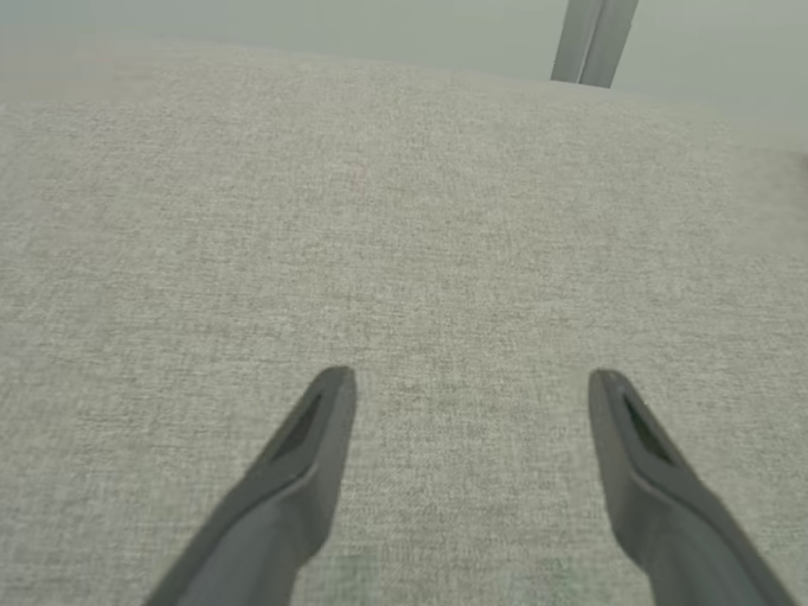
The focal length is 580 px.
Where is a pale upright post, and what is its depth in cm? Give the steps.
Location: (601, 13)
Edge pixels: (567, 5), (632, 22)
Span in pixels = sqrt((632 - 567)^2 + (22 - 5)^2) = 67 px
Physical span ≈ 7.6 cm
Distance = focal length * physical span / span in pixels = 580 * 7.6 / 67 = 65.8 cm
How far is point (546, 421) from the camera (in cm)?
16.9
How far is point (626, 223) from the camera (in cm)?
24.5
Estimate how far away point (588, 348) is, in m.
0.19
